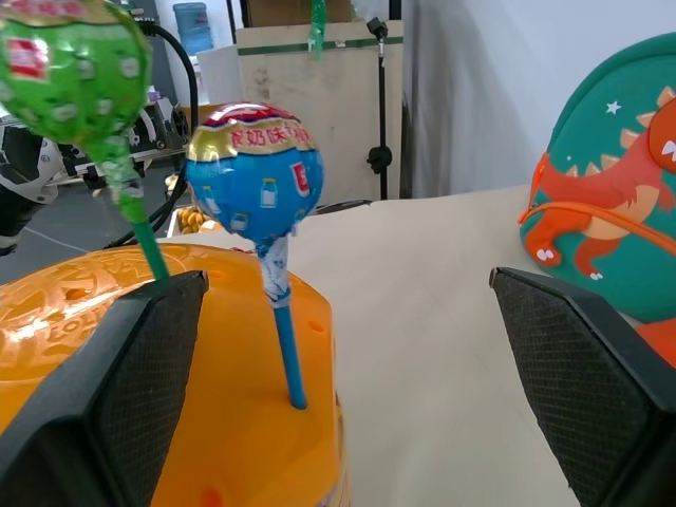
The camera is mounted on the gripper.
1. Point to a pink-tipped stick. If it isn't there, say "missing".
missing
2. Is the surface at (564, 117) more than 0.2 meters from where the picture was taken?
Yep.
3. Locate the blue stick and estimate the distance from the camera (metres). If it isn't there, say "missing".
(256, 175), 0.089 meters
